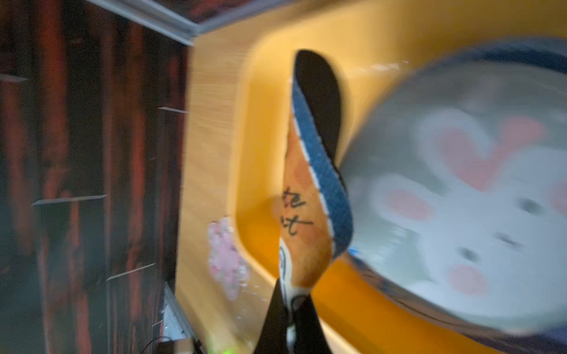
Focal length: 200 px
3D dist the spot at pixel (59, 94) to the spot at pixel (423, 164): 0.653 m.
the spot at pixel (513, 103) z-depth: 0.131 m.
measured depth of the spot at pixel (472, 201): 0.144 m.
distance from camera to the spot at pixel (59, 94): 0.414 m.
